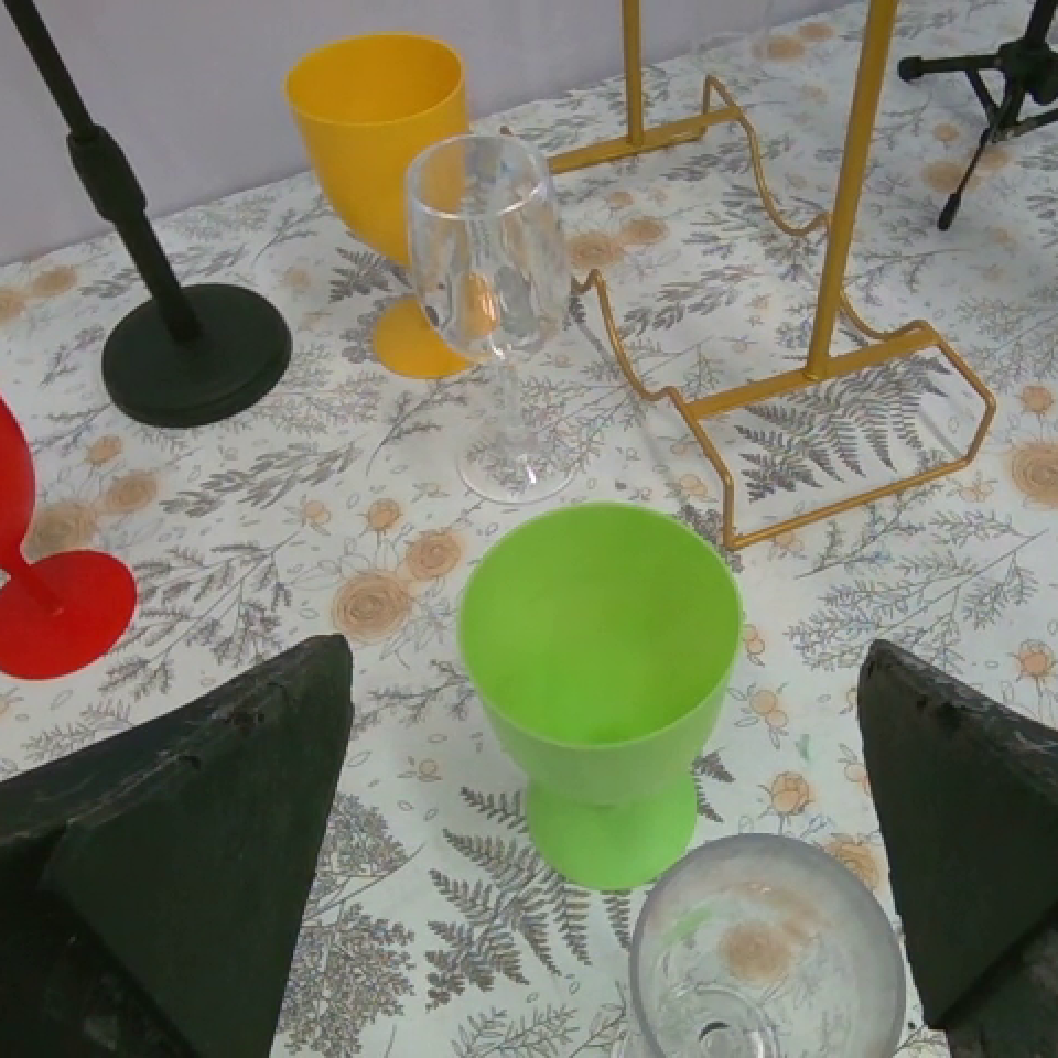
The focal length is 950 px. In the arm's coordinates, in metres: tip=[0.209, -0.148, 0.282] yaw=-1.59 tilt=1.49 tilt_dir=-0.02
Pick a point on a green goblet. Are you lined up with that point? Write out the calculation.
Green goblet: at (602, 607)
Where the gripper would land if lowered straight down: (615, 991)
Error right in the picture: about -0.003 m
Error up in the picture: about 0.104 m
Picture right, in the arm's axes = (cos(yaw), sin(yaw)) = (cos(-1.59), sin(-1.59)) = (-0.019, -1.000)
Picture up, in the arm's axes = (-sin(yaw), cos(yaw)) = (1.000, -0.019)
Move = error right * picture right + error up * picture up = -0.003 * (-0.019, -1.000) + 0.104 * (1.000, -0.019) = (0.104, 0.001) m
Target = tip + move = (0.209, -0.148) + (0.104, 0.001) = (0.313, -0.147) m
Distance to move = sqrt(0.104^2 + 0.001^2) = 0.104 m
Lined up (within 0.02 m)? 0.104 >= 0.02, so no
